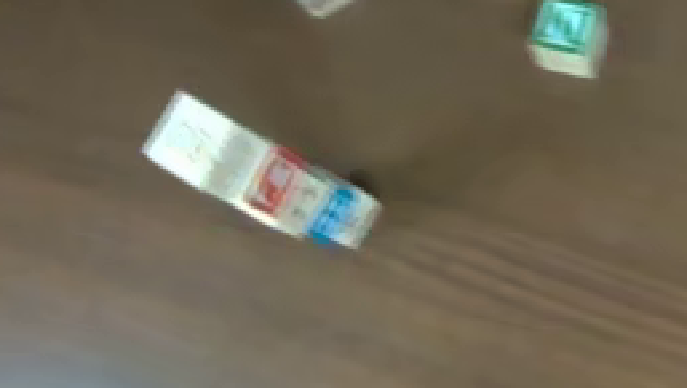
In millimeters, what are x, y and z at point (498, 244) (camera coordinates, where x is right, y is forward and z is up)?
(86, 472, -27)

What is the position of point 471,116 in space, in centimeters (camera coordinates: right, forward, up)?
(7.4, 49.8, 4.4)

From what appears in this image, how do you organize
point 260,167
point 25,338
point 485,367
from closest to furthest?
point 260,167, point 485,367, point 25,338

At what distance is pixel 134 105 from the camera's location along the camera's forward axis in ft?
1.911

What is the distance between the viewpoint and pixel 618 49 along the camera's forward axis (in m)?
0.475

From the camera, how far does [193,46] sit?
1.897ft

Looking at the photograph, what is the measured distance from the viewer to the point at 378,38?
532 millimetres

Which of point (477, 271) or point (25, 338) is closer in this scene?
point (477, 271)

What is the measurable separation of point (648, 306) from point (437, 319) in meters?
0.115

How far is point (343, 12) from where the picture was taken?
0.546 m

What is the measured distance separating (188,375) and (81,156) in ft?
0.520

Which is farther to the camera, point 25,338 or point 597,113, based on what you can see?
point 25,338

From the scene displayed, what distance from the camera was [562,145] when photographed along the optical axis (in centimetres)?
47.3

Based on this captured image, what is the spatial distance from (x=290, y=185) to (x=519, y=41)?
0.558 feet

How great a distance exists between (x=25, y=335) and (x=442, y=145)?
27.9cm

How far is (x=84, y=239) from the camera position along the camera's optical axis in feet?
1.873

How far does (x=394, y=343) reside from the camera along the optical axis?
48.0cm

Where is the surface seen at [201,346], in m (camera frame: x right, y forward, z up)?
(-0.079, 0.523, -0.089)

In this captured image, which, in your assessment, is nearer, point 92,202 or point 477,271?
point 477,271

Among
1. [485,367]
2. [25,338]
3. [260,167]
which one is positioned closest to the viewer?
[260,167]

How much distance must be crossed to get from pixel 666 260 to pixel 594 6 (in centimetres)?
14.0

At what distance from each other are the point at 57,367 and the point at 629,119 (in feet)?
1.200

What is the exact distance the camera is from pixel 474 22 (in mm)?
512
